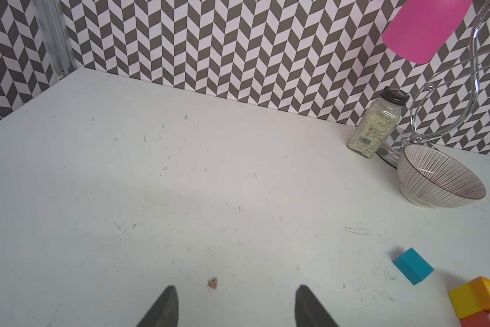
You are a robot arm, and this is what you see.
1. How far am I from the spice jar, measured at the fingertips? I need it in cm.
about 41.4 cm
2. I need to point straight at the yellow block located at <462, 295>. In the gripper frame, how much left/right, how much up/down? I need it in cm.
25.5 cm right, 13.9 cm down
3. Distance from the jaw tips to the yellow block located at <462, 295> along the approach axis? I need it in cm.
about 9.8 cm
